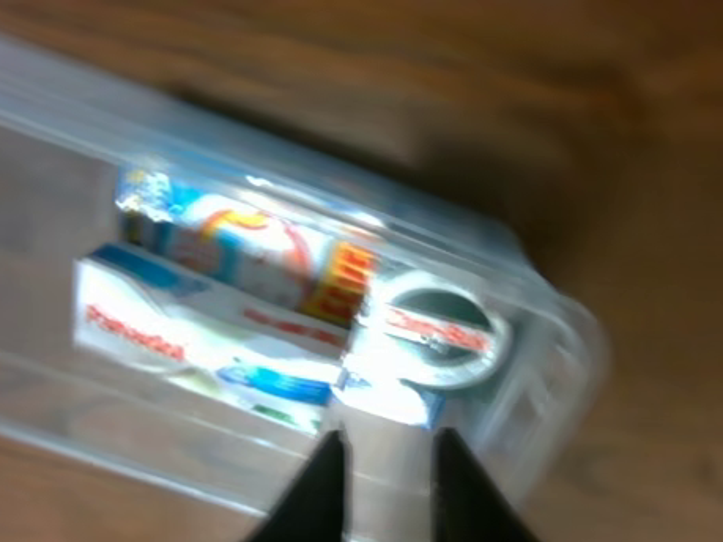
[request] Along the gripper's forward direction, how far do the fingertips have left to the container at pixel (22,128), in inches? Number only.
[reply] 7.2
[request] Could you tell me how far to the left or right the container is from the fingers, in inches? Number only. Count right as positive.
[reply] -7.1
